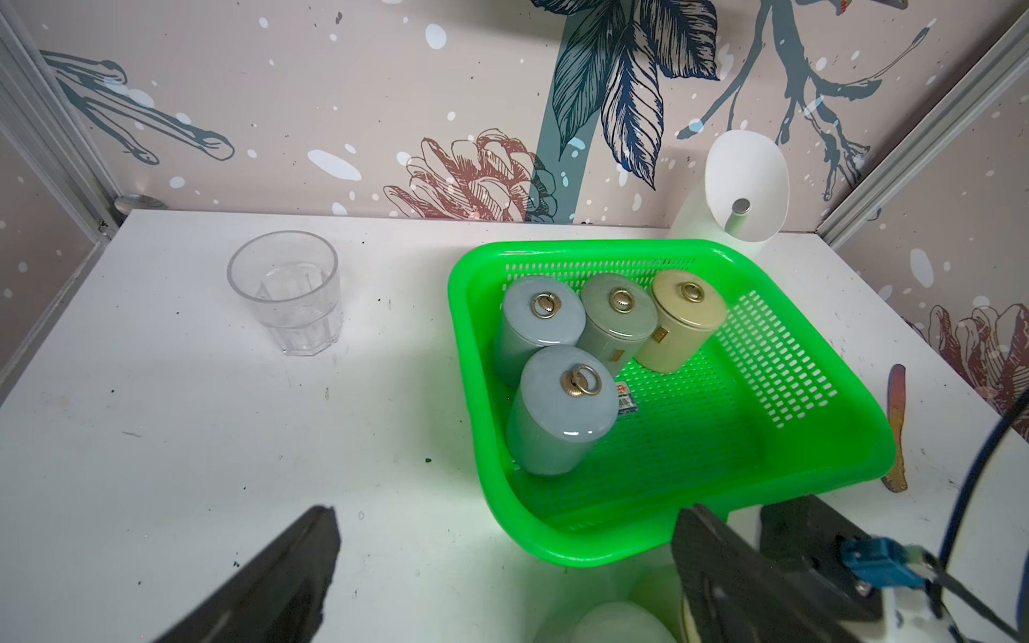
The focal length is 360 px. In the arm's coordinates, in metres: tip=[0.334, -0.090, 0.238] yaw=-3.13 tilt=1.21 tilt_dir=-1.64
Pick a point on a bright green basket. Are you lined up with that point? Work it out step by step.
Bright green basket: at (759, 427)
Where the gripper would land, going straight down: (448, 608)
Error right in the image ≈ 0.325 m
Error up in the image ≈ 0.152 m
Image right, in the arm's axes = (cos(yaw), sin(yaw)) = (cos(-3.13), sin(-3.13)) = (-1.000, -0.012)
Image up, in the arm's axes = (-sin(yaw), cos(yaw)) = (0.012, -1.000)
Move = error right * image right + error up * image up = 0.325 * (-1.000, -0.012) + 0.152 * (0.012, -1.000) = (-0.323, -0.156) m
Target = tip + move = (0.334, -0.090) + (-0.323, -0.156) = (0.011, -0.246) m
Length of the move = sqrt((-0.323)^2 + (-0.156)^2) = 0.359 m
Lined up (within 0.02 m)? 0.359 >= 0.02, so no
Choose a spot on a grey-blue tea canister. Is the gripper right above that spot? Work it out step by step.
Grey-blue tea canister: at (563, 416)
Where the gripper would land, going straight down: (448, 608)
Error right in the image ≈ 0.063 m
Error up in the image ≈ 0.093 m
Image right, in the arm's axes = (cos(yaw), sin(yaw)) = (cos(-3.13), sin(-3.13)) = (-1.000, -0.012)
Image up, in the arm's axes = (-sin(yaw), cos(yaw)) = (0.012, -1.000)
Move = error right * image right + error up * image up = 0.063 * (-1.000, -0.012) + 0.093 * (0.012, -1.000) = (-0.062, -0.094) m
Target = tip + move = (0.334, -0.090) + (-0.062, -0.094) = (0.272, -0.184) m
Length of the move = sqrt((-0.062)^2 + (-0.094)^2) = 0.113 m
Lined up (within 0.02 m)? 0.113 >= 0.02, so no
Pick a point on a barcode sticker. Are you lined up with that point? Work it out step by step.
Barcode sticker: at (630, 400)
Where the gripper would land, going straight down: (448, 608)
Error right in the image ≈ 0.180 m
Error up in the image ≈ 0.172 m
Image right, in the arm's axes = (cos(yaw), sin(yaw)) = (cos(-3.13), sin(-3.13)) = (-1.000, -0.012)
Image up, in the arm's axes = (-sin(yaw), cos(yaw)) = (0.012, -1.000)
Move = error right * image right + error up * image up = 0.180 * (-1.000, -0.012) + 0.172 * (0.012, -1.000) = (-0.178, -0.174) m
Target = tip + move = (0.334, -0.090) + (-0.178, -0.174) = (0.156, -0.264) m
Length of the move = sqrt((-0.178)^2 + (-0.174)^2) = 0.249 m
Lined up (within 0.02 m)? 0.249 >= 0.02, so no
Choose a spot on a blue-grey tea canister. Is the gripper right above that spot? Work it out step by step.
Blue-grey tea canister: at (619, 306)
Where the gripper would land, going straight down: (448, 608)
Error right in the image ≈ 0.133 m
Error up in the image ≈ 0.208 m
Image right, in the arm's axes = (cos(yaw), sin(yaw)) = (cos(-3.13), sin(-3.13)) = (-1.000, -0.012)
Image up, in the arm's axes = (-sin(yaw), cos(yaw)) = (0.012, -1.000)
Move = error right * image right + error up * image up = 0.133 * (-1.000, -0.012) + 0.208 * (0.012, -1.000) = (-0.131, -0.210) m
Target = tip + move = (0.334, -0.090) + (-0.131, -0.210) = (0.203, -0.300) m
Length of the move = sqrt((-0.131)^2 + (-0.210)^2) = 0.248 m
Lined up (within 0.02 m)? 0.248 >= 0.02, so no
